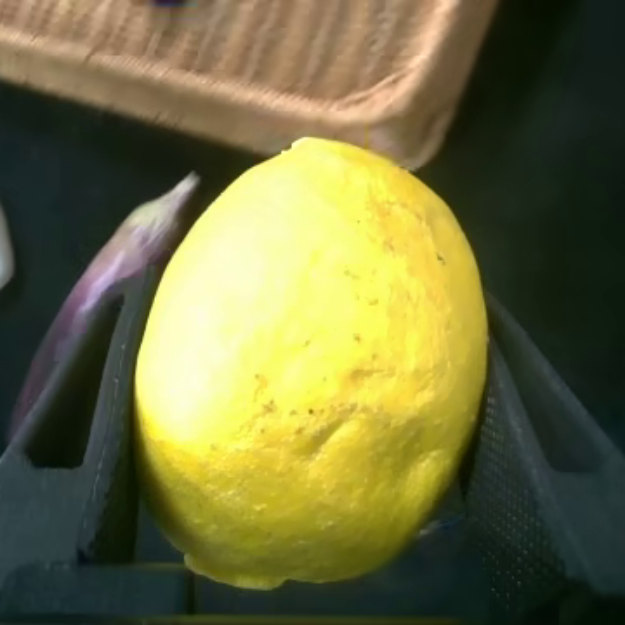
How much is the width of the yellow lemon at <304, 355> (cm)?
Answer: 6.3
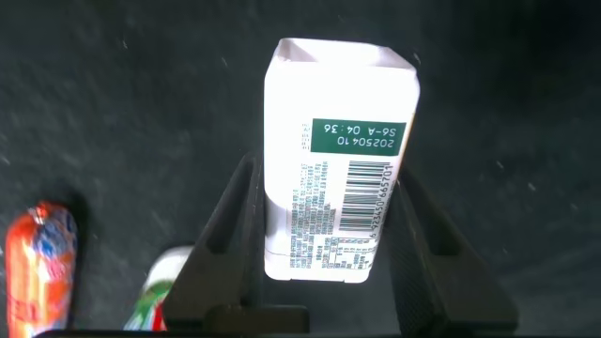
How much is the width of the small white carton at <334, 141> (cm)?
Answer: 4.4
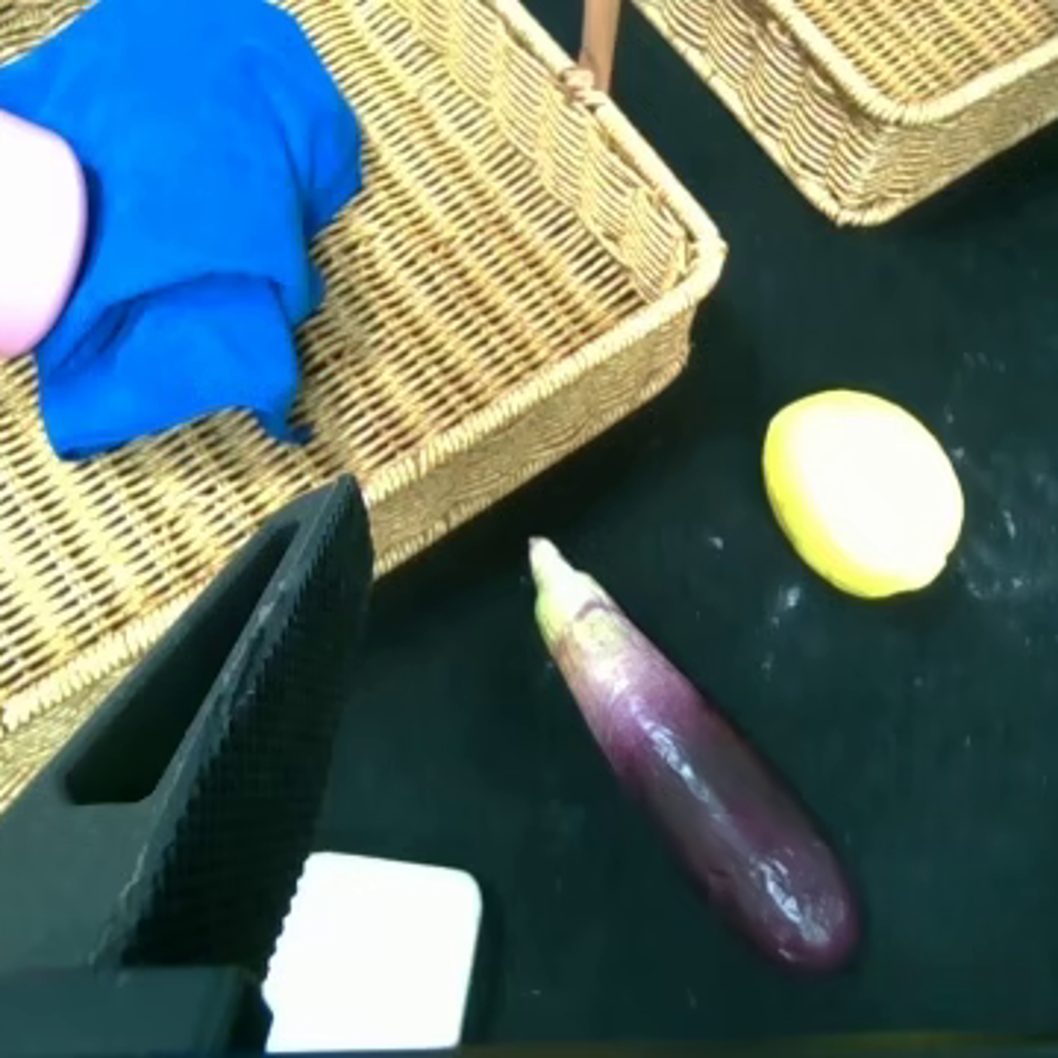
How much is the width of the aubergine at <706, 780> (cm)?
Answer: 3.8
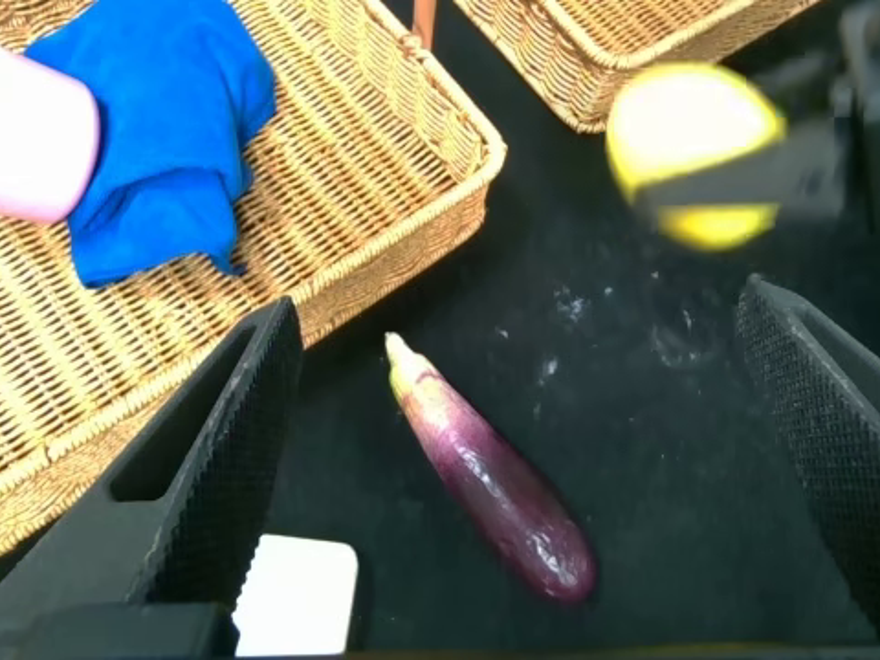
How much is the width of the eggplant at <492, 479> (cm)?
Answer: 3.8
